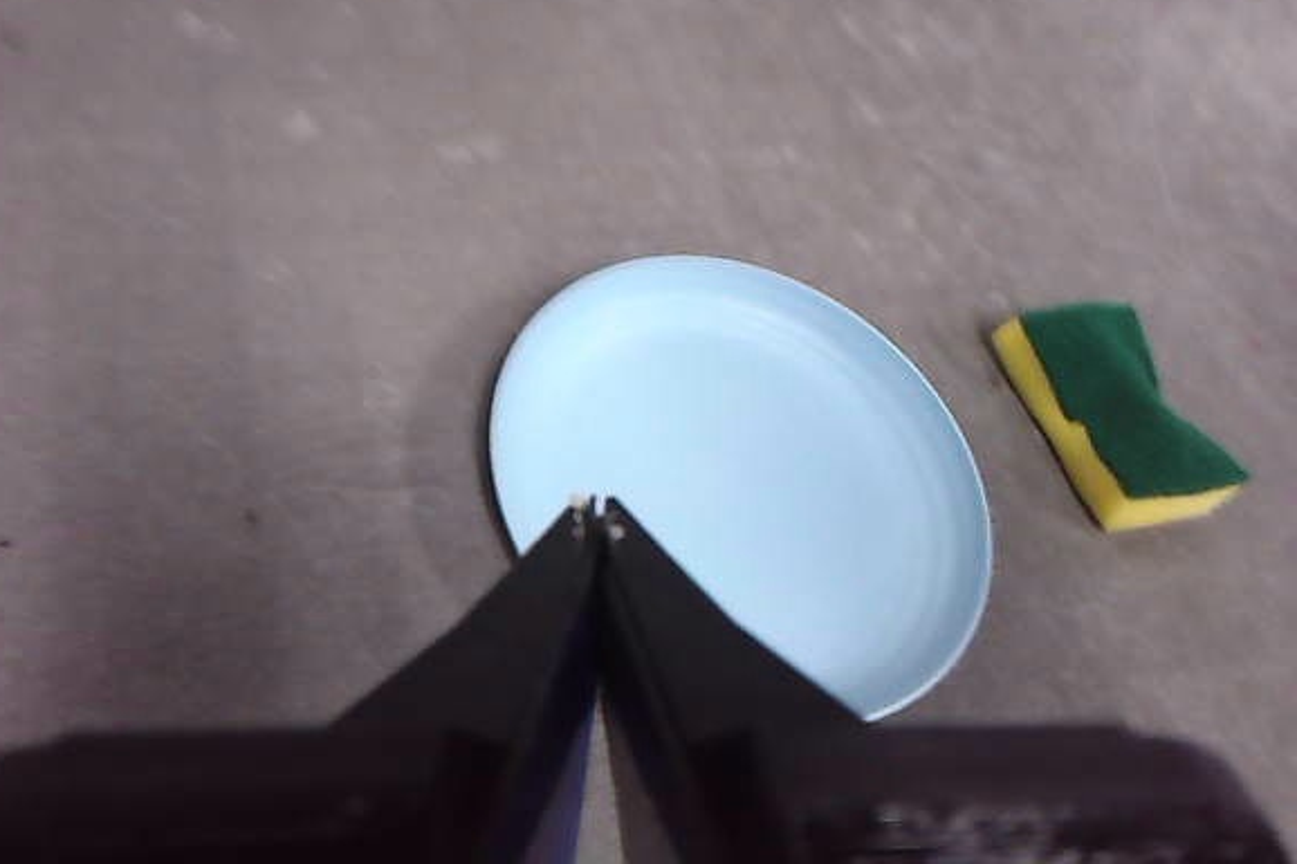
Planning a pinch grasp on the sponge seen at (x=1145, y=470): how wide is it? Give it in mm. around 54 millimeters
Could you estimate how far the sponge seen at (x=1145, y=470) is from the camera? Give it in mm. around 437 millimeters
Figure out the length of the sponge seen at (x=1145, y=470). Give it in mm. around 109 millimeters
